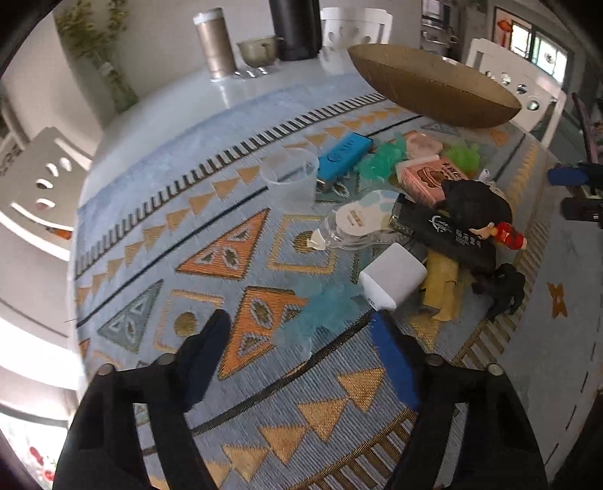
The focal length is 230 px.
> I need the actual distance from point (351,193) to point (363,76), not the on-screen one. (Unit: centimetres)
approximately 18.9 centimetres
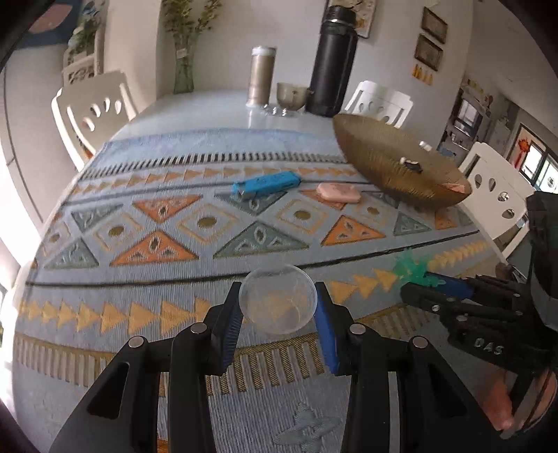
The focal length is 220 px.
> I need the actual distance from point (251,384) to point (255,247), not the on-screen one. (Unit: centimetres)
approximately 11.3 centimetres
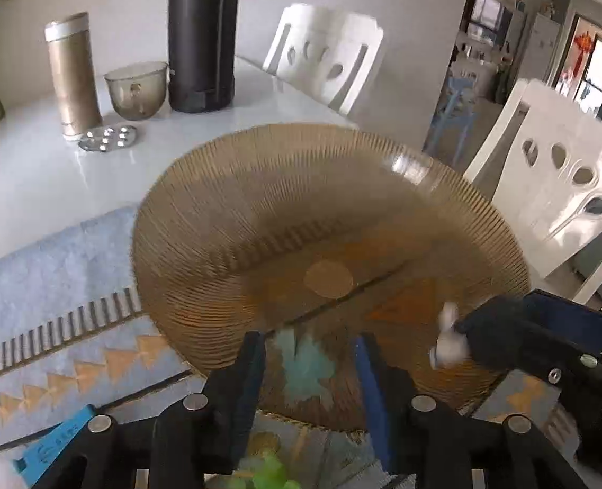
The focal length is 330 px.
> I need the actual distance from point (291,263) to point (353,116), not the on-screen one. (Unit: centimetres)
approximately 46.6 centimetres
